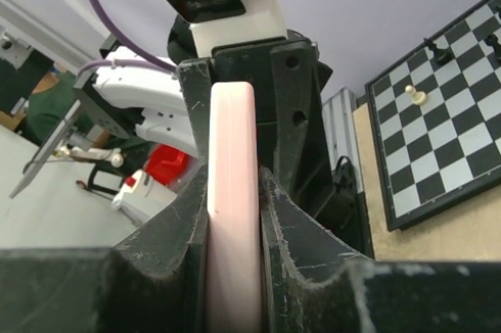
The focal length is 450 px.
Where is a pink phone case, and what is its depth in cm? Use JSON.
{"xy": [233, 281], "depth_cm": 9.2}
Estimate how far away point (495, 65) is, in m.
0.575
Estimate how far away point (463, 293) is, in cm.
3.3
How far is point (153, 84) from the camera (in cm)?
48.4
